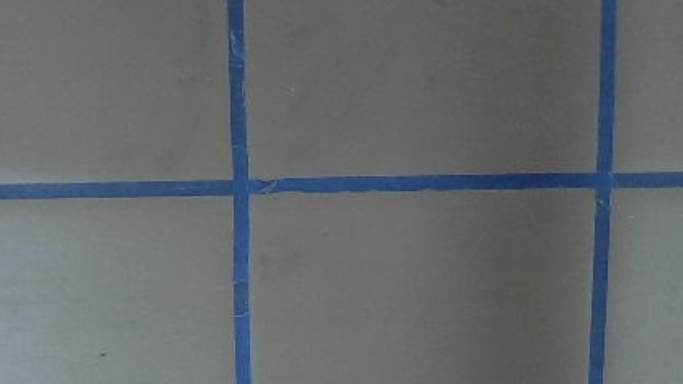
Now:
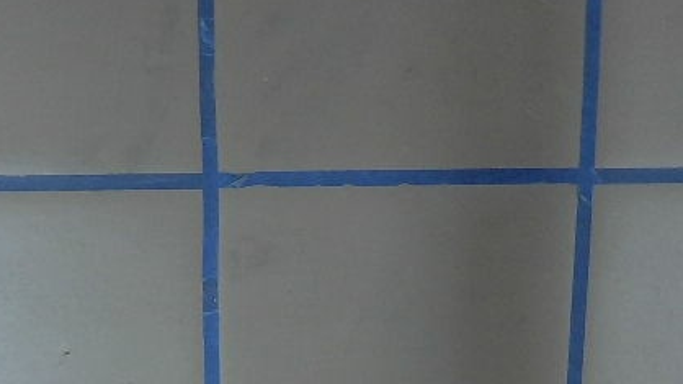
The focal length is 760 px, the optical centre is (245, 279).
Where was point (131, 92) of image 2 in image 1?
[165, 103]
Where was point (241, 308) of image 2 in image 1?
[270, 310]
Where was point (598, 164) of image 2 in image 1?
[615, 169]
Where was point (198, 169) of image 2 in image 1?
[229, 176]
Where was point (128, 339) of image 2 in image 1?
[161, 340]
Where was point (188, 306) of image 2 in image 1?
[220, 308]
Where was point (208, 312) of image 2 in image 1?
[239, 315]
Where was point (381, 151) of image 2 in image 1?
[405, 157]
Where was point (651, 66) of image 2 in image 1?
[665, 74]
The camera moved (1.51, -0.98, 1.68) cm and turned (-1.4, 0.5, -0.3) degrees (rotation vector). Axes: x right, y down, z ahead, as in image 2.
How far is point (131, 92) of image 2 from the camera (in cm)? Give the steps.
Match in image 1: (165, 103)
Lens distortion: small
Without the rotation = (165, 103) rotated by (1.4, -0.5, 0.3) degrees = (159, 83)
Disparity in x = 159 - 131 = 28 px
Pixels from centre = 159 - 245 = -86 px
Depth = (focal length · move right - pixels from centre · move ahead) / disparity = (760 · 1.51 - (-86) · 1.68) / 28 = (1147.6 - (-144.48)) / 28 = 1292.08 / 28 = 46.1 cm
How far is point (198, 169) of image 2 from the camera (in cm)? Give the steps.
Match in image 1: (229, 176)
Lens distortion: small
Without the rotation = (229, 176) rotated by (1.4, -0.5, 0.3) degrees = (223, 157)
Disparity in x = 223 - 198 = 25 px
Pixels from centre = 223 - 245 = -22 px
Depth = (focal length · move right - pixels from centre · move ahead) / disparity = (760 · 1.51 - (-22) · 1.68) / 25 = (1147.6 - (-36.96)) / 25 = 1184.56 / 25 = 47.4 cm
